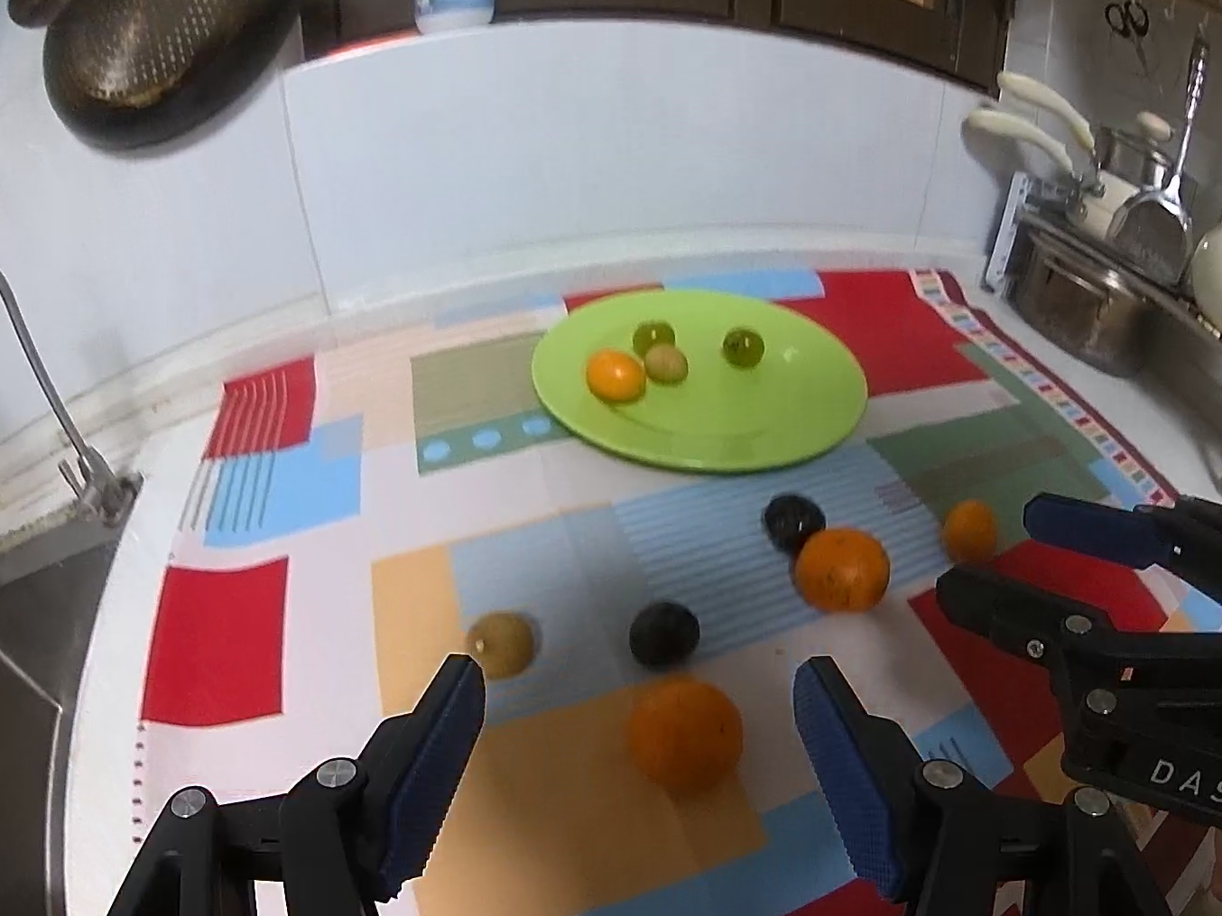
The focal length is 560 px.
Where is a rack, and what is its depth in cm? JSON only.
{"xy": [1005, 234], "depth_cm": 47.3}
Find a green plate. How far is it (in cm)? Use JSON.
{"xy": [789, 442], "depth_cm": 29.5}
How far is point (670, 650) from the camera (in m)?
0.207
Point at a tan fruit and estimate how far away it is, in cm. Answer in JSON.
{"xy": [503, 643], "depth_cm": 20.0}
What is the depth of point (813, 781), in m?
0.183
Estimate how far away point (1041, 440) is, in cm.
33.5
